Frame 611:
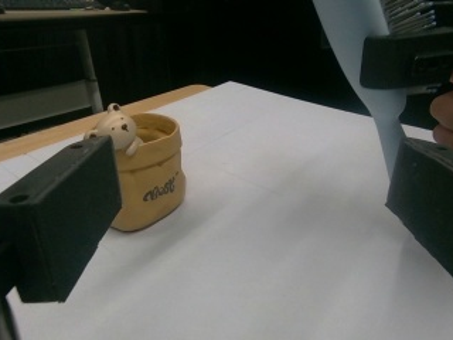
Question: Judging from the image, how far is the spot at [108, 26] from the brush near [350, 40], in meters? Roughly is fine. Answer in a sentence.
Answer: The Euclidean distance from the spot at [108, 26] to the brush near [350, 40] measures 1.25 metres.

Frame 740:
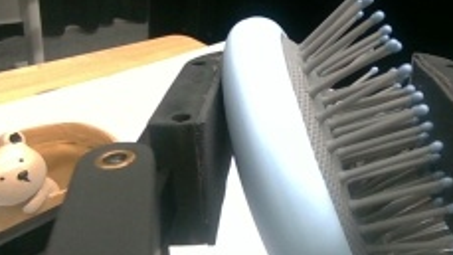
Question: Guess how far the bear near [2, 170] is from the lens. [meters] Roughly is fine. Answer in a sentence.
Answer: From the lens, the bear near [2, 170] is about 0.20 metres away.

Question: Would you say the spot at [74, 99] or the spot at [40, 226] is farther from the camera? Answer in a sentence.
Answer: Of the spot at [74, 99] and the spot at [40, 226], the camera is farther from the spot at [74, 99].

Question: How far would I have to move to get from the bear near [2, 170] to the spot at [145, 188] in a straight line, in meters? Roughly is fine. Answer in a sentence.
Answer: Taking depth into account, the bear near [2, 170] and the spot at [145, 188] are 0.15 metres apart.

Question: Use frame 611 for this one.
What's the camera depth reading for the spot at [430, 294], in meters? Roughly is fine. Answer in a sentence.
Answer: The distance from the camera to the spot at [430, 294] is 0.21 metres.

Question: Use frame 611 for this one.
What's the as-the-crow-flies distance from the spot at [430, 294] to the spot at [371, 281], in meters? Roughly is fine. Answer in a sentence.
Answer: A string stretched from the spot at [430, 294] to the spot at [371, 281] would measure 0.04 metres.

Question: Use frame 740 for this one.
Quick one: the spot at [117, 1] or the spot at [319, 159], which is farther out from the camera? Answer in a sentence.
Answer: Of the spot at [319, 159] and the spot at [117, 1], the more distant from the viewpoint is the spot at [117, 1].

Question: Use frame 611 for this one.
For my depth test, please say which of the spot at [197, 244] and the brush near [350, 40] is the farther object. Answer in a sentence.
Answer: Out of the spot at [197, 244] and the brush near [350, 40], the one further from the camera is the spot at [197, 244].

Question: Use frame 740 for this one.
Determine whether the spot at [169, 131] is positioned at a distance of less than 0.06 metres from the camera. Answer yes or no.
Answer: No.

